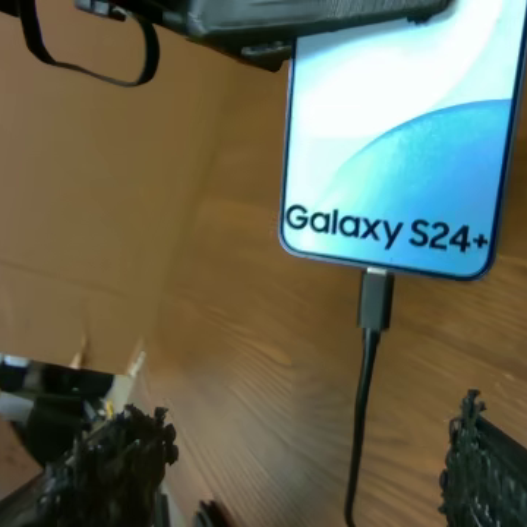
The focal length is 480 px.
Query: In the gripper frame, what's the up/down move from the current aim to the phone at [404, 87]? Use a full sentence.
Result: Measured in the wrist cam image, the phone's vertical distance from the end effector's aim line is 59 mm up.
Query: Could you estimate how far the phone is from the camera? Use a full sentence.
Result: The picture puts the phone at a depth of 150 mm.
